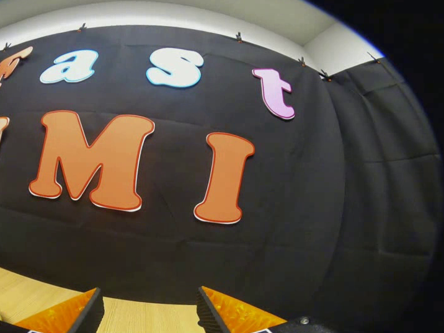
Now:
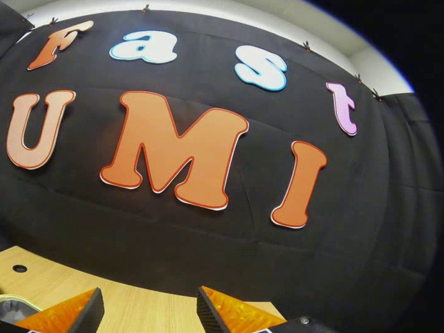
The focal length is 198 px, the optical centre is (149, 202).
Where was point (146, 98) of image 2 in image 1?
[61, 116]
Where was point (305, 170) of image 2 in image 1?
[226, 161]
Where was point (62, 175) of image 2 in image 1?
[3, 191]
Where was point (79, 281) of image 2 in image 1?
[28, 288]
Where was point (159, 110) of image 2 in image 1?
[72, 125]
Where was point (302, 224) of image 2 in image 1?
[237, 219]
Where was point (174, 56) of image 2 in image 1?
[92, 72]
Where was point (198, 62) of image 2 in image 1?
[112, 74]
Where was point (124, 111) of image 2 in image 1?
[45, 130]
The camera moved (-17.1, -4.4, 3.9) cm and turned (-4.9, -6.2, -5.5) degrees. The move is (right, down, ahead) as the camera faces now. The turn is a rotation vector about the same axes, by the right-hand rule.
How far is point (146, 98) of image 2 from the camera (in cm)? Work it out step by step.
Same point in image 1: (61, 116)
Lens distortion: too large to triangulate
Depth by eye ≈ 48.2 cm
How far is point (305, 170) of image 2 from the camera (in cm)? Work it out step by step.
Same point in image 1: (226, 161)
Lens distortion: too large to triangulate
Depth by eye ≈ 45.6 cm
